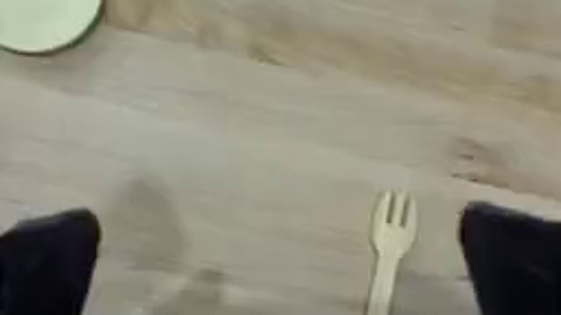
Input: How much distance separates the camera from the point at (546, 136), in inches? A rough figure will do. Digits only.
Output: 20
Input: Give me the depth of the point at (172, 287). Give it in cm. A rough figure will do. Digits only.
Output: 45
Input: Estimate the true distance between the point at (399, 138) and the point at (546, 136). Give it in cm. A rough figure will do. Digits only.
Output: 10
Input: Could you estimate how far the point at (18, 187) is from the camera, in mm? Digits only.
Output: 455
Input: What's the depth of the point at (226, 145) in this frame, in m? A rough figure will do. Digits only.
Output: 0.48
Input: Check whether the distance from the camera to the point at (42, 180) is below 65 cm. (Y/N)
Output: Y.
